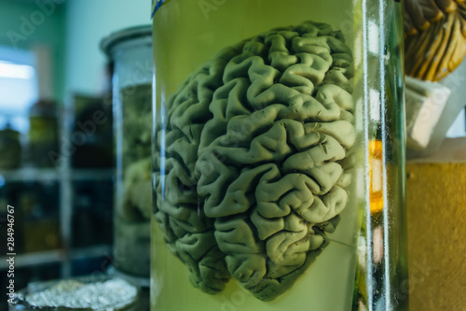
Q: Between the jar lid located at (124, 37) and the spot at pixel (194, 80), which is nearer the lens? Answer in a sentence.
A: Of the spot at pixel (194, 80) and the jar lid located at (124, 37), nearest the camera position is the spot at pixel (194, 80).
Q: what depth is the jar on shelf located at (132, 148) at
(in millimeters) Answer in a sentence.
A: Along the camera's viewing axis, the jar on shelf located at (132, 148) is 569 millimeters out.
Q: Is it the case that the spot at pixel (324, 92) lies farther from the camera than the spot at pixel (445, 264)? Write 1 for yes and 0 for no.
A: 0
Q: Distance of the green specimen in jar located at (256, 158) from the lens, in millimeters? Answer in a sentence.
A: Relative to the camera, the green specimen in jar located at (256, 158) sits at a depth of 377 millimeters.
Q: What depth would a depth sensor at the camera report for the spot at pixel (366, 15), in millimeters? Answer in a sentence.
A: The estimated depth of the spot at pixel (366, 15) from the camera is 401 millimeters.
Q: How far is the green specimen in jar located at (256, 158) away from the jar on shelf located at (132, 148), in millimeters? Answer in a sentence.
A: The distance from the green specimen in jar located at (256, 158) to the jar on shelf located at (132, 148) is 220 millimeters.
